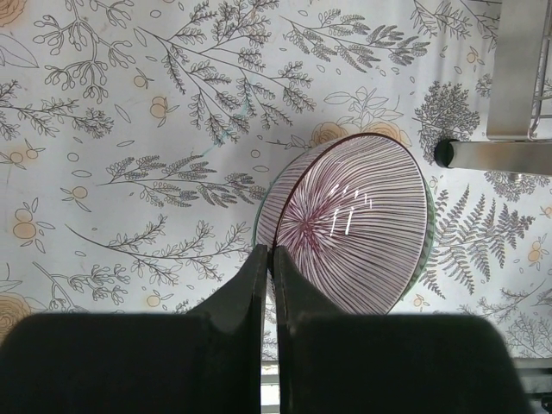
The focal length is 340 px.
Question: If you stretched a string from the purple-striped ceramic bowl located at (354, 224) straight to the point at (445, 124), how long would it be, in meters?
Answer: The distance is about 0.131 meters.

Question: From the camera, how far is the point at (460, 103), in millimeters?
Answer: I'd estimate 263 millimeters.

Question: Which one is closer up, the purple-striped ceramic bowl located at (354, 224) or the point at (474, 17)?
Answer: The purple-striped ceramic bowl located at (354, 224) is nearer the lens.

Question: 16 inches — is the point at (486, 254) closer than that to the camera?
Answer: yes

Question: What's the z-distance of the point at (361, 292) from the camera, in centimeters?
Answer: Approximately 20.2 centimeters.

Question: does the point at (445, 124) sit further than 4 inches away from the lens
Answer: yes

